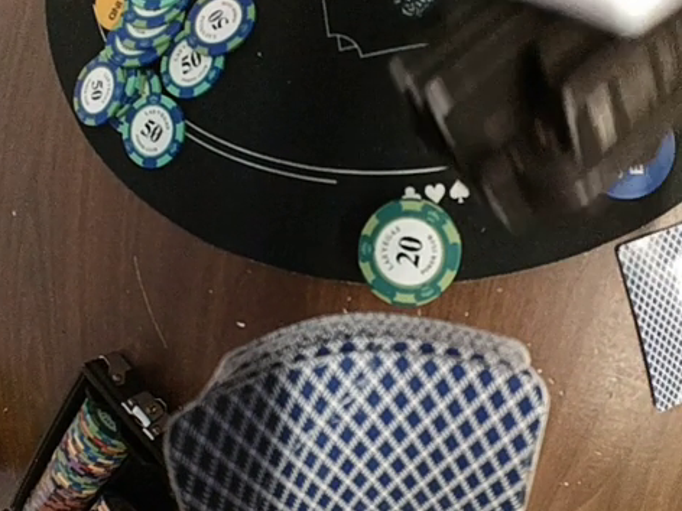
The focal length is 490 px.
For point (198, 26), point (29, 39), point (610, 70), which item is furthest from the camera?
point (29, 39)

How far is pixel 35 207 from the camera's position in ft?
0.940

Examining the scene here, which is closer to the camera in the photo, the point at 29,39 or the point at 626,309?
the point at 626,309

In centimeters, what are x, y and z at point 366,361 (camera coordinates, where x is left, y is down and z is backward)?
(-0.3, 1.4, -6.4)

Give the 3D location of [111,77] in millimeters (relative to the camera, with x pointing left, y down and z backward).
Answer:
(125, -97, -234)

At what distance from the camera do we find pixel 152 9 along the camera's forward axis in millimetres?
225

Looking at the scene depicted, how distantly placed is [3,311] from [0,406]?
9.2 cm

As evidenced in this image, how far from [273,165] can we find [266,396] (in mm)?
179

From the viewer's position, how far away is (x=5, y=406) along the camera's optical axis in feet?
1.079

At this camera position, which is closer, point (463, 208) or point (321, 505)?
point (321, 505)

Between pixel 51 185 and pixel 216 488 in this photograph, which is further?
pixel 51 185

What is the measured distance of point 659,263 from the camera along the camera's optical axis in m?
0.185

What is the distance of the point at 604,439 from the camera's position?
0.200m

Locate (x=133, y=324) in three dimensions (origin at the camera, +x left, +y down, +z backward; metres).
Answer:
(0.124, 0.040, -0.270)

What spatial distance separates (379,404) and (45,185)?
0.997 ft

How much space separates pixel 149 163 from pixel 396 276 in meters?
0.149

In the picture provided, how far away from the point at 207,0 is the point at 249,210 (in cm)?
11.4

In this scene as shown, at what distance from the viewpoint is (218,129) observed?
0.774 ft

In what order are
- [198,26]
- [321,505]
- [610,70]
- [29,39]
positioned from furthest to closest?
[29,39] > [198,26] > [321,505] > [610,70]

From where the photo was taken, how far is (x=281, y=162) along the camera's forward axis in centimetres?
22.8

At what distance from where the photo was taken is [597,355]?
0.198 meters

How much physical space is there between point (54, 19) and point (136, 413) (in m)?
0.259

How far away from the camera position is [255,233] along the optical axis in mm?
237
